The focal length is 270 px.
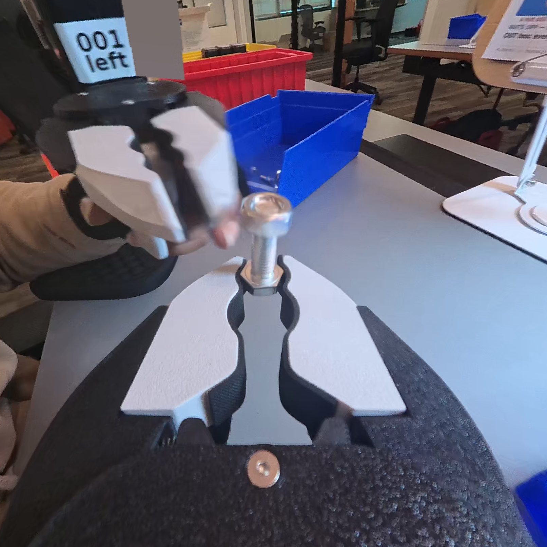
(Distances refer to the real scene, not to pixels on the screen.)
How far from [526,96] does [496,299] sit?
2.552 metres

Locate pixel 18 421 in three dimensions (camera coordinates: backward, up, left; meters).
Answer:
(-0.238, -0.135, 0.235)

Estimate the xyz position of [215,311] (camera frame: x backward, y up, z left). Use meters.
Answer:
(-0.091, -0.013, 0.020)

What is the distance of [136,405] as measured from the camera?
0.204 feet

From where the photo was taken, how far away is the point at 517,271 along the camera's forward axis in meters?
0.309

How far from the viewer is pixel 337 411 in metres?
0.064

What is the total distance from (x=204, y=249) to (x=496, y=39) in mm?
413

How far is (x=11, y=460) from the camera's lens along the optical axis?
0.665 feet

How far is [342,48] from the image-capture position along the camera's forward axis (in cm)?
289.5

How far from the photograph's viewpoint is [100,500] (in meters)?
0.044

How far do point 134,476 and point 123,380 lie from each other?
26 mm

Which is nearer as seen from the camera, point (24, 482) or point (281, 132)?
point (24, 482)

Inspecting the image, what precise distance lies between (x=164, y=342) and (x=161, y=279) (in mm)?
272

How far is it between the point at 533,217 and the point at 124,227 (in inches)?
18.27

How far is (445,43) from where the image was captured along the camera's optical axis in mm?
1783

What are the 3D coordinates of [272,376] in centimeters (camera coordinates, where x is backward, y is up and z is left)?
(-23.9, -9.1, 0.2)

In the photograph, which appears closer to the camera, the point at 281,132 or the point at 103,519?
the point at 103,519

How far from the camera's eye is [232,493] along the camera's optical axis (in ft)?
0.150

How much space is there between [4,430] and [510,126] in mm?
3456

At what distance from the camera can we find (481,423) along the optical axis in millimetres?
204
